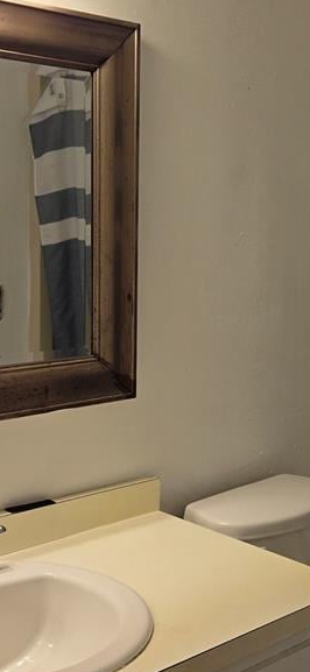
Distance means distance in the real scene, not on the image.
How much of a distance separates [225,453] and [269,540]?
0.82 ft

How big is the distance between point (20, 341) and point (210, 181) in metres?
0.56

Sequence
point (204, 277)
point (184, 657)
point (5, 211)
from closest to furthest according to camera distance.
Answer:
1. point (184, 657)
2. point (5, 211)
3. point (204, 277)

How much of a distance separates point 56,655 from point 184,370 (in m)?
0.68

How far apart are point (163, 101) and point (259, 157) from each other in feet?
1.00

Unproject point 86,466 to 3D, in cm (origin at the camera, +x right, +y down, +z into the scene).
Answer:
(-13, 24, 179)

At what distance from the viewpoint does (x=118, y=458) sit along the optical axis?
185 centimetres

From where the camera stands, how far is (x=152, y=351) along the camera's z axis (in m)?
1.88

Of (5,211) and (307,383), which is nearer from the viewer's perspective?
(5,211)

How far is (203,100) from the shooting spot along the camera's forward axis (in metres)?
1.91

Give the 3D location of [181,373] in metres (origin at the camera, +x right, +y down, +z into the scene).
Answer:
(0.05, 0.08, 1.95)

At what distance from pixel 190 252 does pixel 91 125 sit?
352mm

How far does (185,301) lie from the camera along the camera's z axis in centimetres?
194

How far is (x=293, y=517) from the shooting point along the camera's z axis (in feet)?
6.26

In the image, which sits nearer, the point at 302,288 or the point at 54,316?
the point at 54,316

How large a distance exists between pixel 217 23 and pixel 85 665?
4.16 ft

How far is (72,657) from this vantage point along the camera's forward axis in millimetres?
1437

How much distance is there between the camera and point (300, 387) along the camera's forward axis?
7.42 feet

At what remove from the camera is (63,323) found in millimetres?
1702

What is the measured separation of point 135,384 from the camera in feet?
6.07

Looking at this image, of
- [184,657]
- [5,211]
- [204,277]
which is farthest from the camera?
[204,277]

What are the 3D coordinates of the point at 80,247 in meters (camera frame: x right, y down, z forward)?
(-0.13, -0.15, 1.72)

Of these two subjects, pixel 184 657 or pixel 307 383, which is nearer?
pixel 184 657
